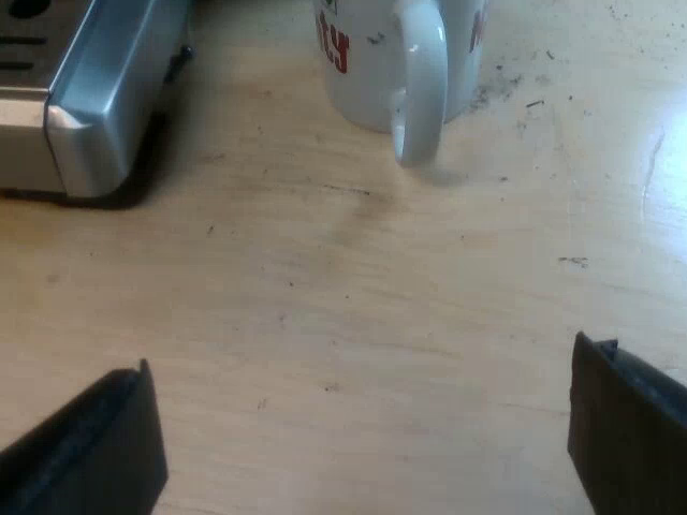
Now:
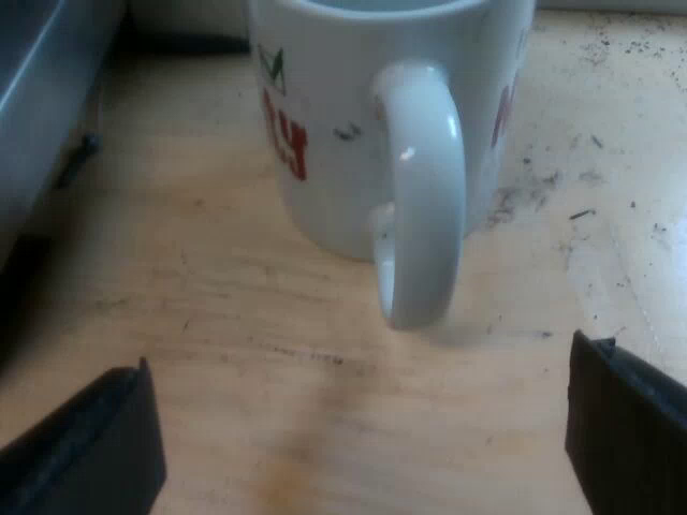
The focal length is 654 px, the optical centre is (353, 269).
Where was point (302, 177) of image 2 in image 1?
[343, 71]
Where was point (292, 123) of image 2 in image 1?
[339, 33]
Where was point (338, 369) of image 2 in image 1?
[367, 198]
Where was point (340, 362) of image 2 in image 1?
[368, 193]
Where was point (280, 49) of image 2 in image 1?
out of view
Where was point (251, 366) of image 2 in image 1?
[310, 195]
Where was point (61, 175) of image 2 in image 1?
[170, 73]
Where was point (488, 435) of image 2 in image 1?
[462, 234]
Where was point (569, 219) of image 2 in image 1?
[526, 106]
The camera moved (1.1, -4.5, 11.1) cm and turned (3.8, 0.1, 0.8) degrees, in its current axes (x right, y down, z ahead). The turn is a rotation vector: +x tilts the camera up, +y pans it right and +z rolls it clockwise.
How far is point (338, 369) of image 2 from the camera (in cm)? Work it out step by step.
Match in image 1: (367, 198)
Lens distortion: small
With the camera's turn undone = (367, 198) rotated by (-3.8, -0.1, -0.8) degrees = (365, 241)
Disparity in y = 241 - 369 = -128 px
Pixels from centre = 241 - 269 = -28 px
Depth = (focal length × move down - pixels from centre × move ahead) / disparity = (654 × (-4.5) - (-28) × 11.1) / (-128) = (-2943 - (-310.8)) / (-128) = -2632.2 / (-128) = 20.6 cm
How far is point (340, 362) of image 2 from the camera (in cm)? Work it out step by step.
Match in image 1: (368, 193)
Lens distortion: small
With the camera's turn undone = (368, 193) rotated by (-3.8, -0.1, -0.8) degrees = (366, 236)
Disparity in y = 236 - 362 = -126 px
Pixels from centre = 236 - 269 = -33 px
Depth = (focal length × move down - pixels from centre × move ahead) / disparity = (654 × (-4.5) - (-33) × 11.1) / (-126) = (-2943 - (-366.3)) / (-126) = -2576.7 / (-126) = 20.4 cm
